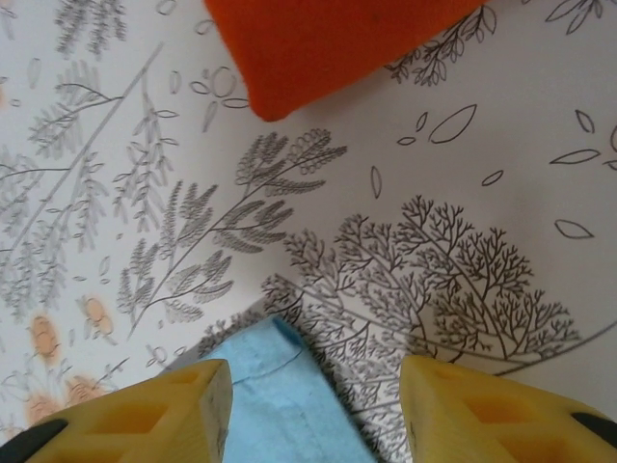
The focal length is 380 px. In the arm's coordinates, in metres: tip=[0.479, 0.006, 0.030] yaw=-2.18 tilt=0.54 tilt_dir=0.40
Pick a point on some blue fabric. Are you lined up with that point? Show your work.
Blue fabric: at (290, 419)
Going straight down, the gripper lands at: (336, 352)
Gap right in the image ≈ -0.015 m
Gap up in the image ≈ -0.024 m
Image right, in the arm's axes = (cos(yaw), sin(yaw)) = (cos(-2.18), sin(-2.18)) = (-0.572, -0.820)
Image up, in the arm's axes = (-sin(yaw), cos(yaw)) = (0.820, -0.572)
Move = gap right × image right + gap up × image up = -0.015 × (-0.572, -0.820) + (-0.024) × (0.820, -0.572) = (-0.011, 0.026) m
Target = tip + move = (0.479, 0.006) + (-0.011, 0.026) = (0.468, 0.032) m
Length of the move = √((-0.011)² + 0.026²) = 0.028 m
Lined up (within 0.02 m)? 0.028 ≥ 0.02, so no
